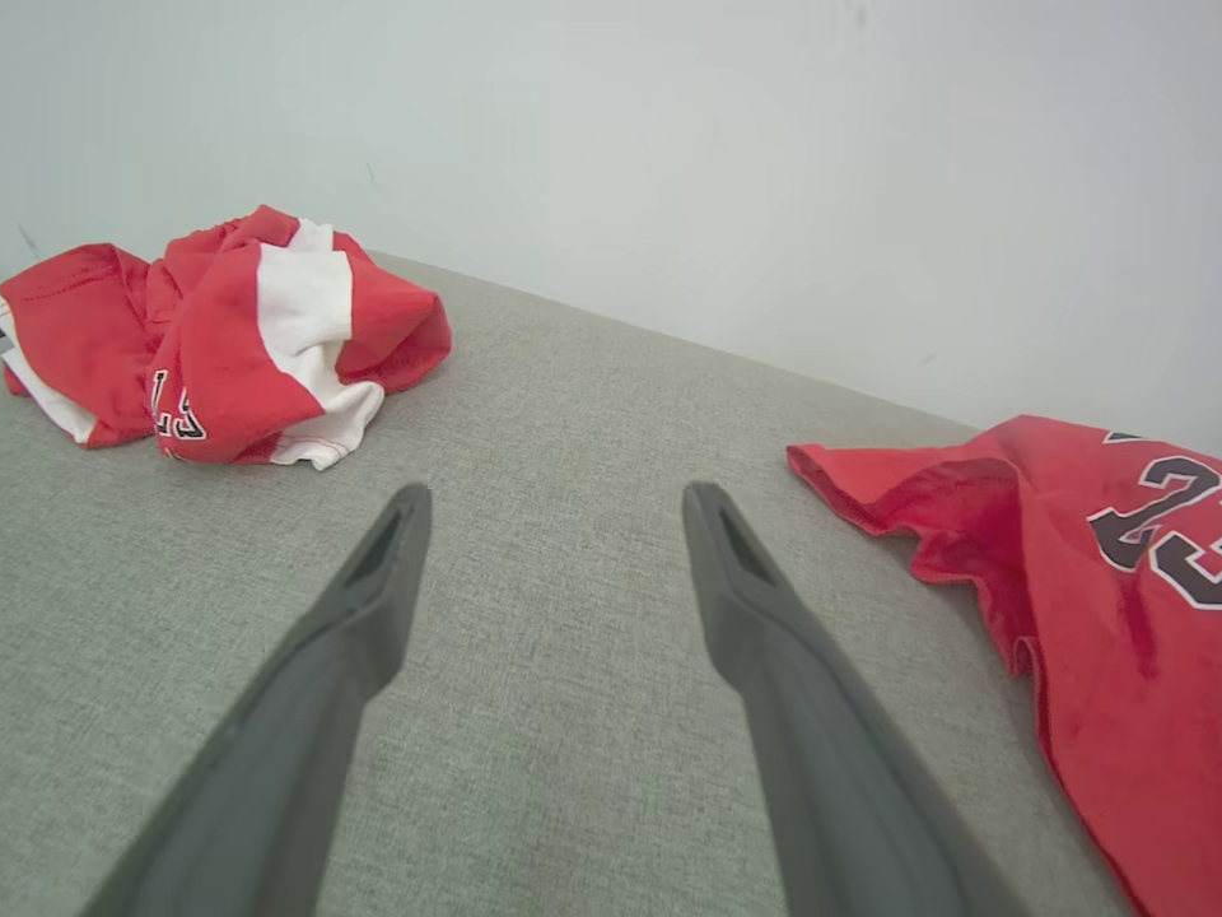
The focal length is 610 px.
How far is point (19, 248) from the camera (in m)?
0.733
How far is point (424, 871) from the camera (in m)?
0.162
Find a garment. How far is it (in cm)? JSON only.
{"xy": [229, 348], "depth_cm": 23.7}
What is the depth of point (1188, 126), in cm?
46.6
